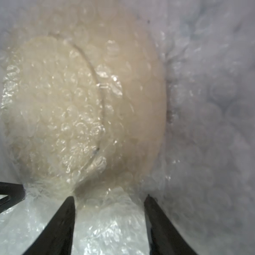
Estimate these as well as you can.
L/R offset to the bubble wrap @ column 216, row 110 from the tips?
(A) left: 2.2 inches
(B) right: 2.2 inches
B
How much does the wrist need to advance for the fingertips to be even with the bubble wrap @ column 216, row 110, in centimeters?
0.9 centimeters
